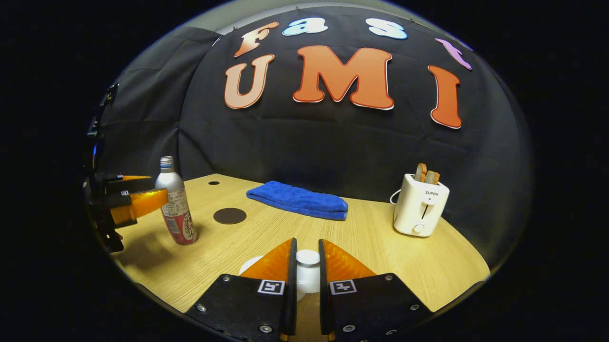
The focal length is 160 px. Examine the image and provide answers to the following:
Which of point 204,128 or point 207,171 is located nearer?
point 204,128

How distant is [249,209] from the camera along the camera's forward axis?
43.9 cm

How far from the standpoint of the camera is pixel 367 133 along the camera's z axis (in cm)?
50.2

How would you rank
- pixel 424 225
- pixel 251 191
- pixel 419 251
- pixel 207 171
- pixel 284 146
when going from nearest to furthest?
1. pixel 419 251
2. pixel 424 225
3. pixel 251 191
4. pixel 284 146
5. pixel 207 171

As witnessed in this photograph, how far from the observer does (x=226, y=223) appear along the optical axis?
0.336 metres

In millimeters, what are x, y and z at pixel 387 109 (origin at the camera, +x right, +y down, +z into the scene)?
(289, -267, 440)

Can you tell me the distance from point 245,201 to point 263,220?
5.76 inches

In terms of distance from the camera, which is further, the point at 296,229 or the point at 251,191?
the point at 251,191

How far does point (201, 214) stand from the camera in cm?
34.7

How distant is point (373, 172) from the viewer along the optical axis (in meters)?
0.548

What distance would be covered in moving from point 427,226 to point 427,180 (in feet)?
0.514

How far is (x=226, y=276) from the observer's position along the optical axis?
67 mm

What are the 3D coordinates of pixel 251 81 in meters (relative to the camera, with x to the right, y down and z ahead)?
(-0.245, -0.487, 0.543)

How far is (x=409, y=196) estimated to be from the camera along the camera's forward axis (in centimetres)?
32.7

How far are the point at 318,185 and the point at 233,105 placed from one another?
1.929 feet

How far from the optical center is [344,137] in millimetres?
533

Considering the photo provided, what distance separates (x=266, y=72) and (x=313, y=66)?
0.214 metres

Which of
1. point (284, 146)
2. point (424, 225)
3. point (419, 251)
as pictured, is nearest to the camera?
point (419, 251)

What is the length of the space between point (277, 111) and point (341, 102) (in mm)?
258

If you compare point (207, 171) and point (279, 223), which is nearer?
point (279, 223)

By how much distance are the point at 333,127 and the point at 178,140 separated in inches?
33.59

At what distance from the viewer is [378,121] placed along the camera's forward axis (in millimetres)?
471

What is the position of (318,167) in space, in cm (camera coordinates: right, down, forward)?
(5.0, -3.3, 60.4)
